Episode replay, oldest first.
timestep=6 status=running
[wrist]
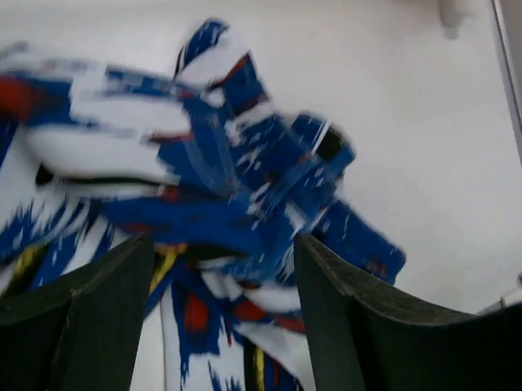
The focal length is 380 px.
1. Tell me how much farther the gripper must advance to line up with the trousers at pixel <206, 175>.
10.0 cm
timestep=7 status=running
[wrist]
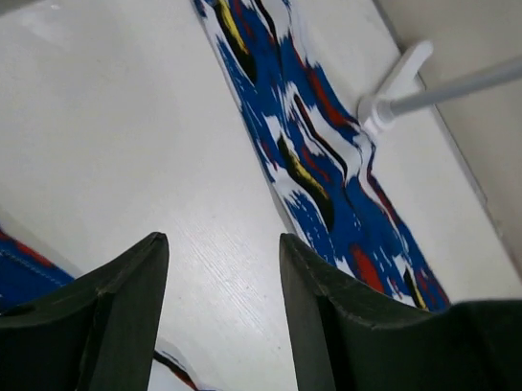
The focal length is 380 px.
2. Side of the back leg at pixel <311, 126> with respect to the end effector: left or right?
Right
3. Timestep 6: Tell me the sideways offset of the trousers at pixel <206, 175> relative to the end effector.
Left by 1.6 cm
